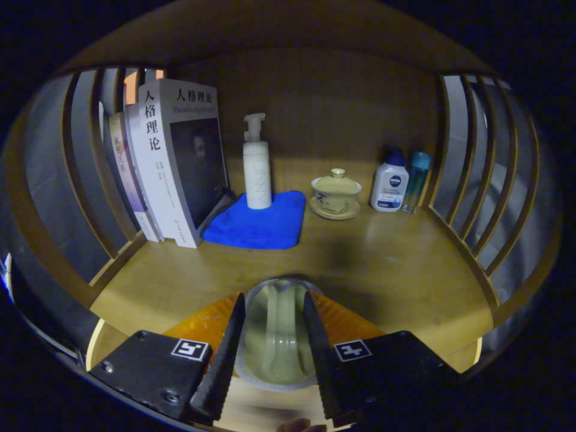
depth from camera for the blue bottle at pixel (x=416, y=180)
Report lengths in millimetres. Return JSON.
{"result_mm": 294}
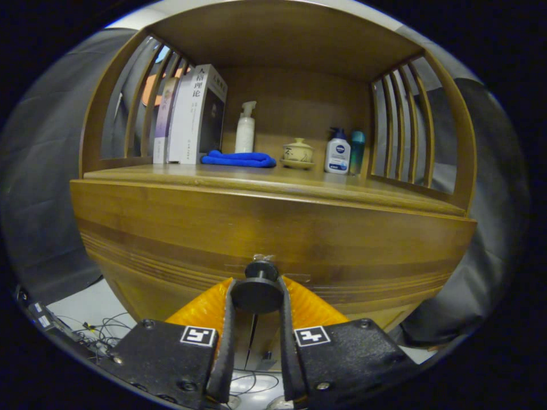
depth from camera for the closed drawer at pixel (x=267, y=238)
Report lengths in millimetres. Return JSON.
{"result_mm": 144}
